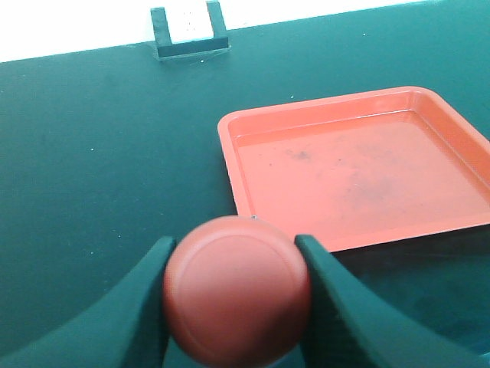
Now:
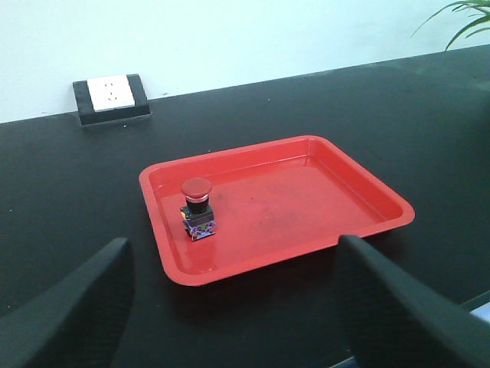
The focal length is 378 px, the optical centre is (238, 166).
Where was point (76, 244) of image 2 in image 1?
[154, 193]
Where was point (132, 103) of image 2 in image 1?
[211, 35]
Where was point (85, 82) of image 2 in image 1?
[163, 9]
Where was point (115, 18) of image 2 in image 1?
out of view
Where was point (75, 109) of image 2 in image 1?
[152, 38]
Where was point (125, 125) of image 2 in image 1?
[202, 60]
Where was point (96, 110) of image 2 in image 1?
[173, 41]
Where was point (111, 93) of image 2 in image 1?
[189, 23]
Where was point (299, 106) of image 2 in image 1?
[401, 45]
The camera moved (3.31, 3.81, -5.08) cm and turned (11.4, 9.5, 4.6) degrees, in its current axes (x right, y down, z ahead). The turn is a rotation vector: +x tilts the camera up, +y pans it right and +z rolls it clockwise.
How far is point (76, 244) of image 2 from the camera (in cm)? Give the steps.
In image 1: (154, 193)
Lens distortion: small
Without the rotation = (154, 193) rotated by (-11.4, -9.5, -4.6) degrees = (86, 285)
Parallax in y = 285 - 244 = 41 px
Pixels from centre = 285 - 166 = 119 px
Depth = (focal length × move down - pixels from centre × move ahead) / parallax = (378 × 3.81 - 119 × (-5.08)) / 41 = (1440.18 - (-604.52)) / 41 = 2044.7 / 41 = 49.9 cm
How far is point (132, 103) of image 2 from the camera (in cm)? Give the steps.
In image 1: (211, 35)
Lens distortion: small
Without the rotation = (211, 35) rotated by (-11.4, -9.5, -4.6) degrees = (142, 117)
Parallax in y = 117 - 103 = 14 px
Pixels from centre = 117 - 166 = -49 px
Depth = (focal length × move down - pixels from centre × move ahead) / parallax = (378 × 3.81 - (-49) × (-5.08)) / 14 = (1440.18 - 248.92) / 14 = 1191.26 / 14 = 85.1 cm
